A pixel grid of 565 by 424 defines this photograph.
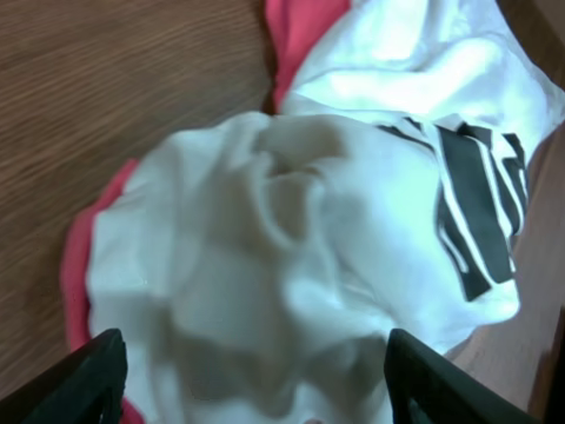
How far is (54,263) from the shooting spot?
16.0 centimetres

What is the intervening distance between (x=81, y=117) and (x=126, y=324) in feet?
0.371

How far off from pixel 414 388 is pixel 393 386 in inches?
0.46

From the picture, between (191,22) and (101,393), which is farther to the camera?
(191,22)

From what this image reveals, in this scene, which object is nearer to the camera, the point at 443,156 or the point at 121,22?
the point at 443,156

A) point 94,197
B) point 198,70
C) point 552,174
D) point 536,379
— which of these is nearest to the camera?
point 94,197

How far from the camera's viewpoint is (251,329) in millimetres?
105

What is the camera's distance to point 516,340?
1.033 ft

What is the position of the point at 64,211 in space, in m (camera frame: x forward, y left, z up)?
(0.168, 0.100, 0.000)

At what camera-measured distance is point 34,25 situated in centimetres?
18.4

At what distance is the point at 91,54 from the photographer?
0.196m

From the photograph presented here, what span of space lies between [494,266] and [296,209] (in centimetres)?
12.3

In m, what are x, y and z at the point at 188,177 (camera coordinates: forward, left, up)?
(0.129, 0.032, 0.012)

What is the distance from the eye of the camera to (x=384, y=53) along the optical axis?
24.7 centimetres

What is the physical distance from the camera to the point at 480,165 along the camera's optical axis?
19.6 centimetres

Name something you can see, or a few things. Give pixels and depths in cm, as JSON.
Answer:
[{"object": "T-shirt", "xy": [271, 237], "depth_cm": 10.6}]

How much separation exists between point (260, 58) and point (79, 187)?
0.149 meters

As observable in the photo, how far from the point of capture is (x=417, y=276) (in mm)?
113
